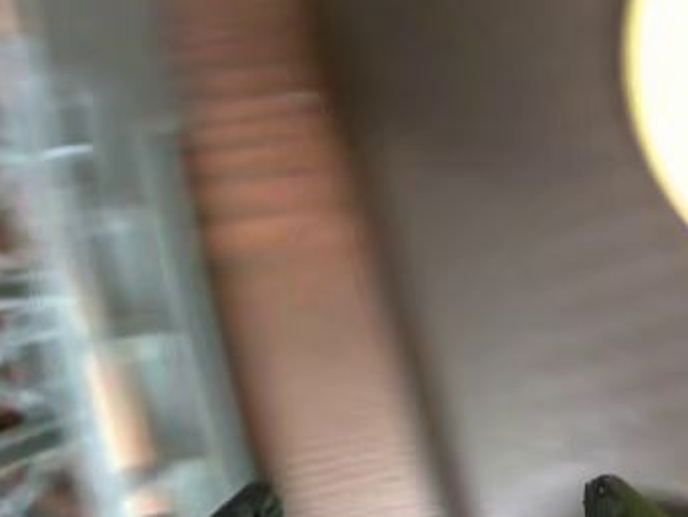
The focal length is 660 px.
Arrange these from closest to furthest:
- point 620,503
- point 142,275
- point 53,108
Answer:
point 620,503 < point 53,108 < point 142,275

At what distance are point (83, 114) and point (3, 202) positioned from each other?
0.095m

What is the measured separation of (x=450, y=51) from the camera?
0.258 m

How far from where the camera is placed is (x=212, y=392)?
0.760 feet

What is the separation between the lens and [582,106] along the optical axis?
250mm

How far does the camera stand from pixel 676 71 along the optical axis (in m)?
0.241

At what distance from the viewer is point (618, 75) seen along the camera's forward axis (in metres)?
0.248

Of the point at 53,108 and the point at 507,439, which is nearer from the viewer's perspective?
the point at 53,108

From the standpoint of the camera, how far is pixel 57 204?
0.171m

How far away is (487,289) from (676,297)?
0.075 m

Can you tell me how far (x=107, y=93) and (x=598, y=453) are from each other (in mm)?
215

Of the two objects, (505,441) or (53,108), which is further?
(505,441)

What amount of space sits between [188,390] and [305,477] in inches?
2.83

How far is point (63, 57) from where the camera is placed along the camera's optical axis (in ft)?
0.629

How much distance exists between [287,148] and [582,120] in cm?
11.7

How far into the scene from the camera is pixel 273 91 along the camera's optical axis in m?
0.268

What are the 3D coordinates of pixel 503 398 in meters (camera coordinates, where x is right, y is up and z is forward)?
(0.063, -0.055, 0.250)

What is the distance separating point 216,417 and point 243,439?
30mm

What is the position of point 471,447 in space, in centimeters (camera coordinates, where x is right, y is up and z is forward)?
(5.0, -7.4, 25.1)

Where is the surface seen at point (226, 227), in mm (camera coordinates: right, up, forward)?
(-45, 12, 268)

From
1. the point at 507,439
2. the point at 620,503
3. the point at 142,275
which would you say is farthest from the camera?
the point at 507,439

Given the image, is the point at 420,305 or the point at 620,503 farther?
the point at 420,305

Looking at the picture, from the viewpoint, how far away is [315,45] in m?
0.266
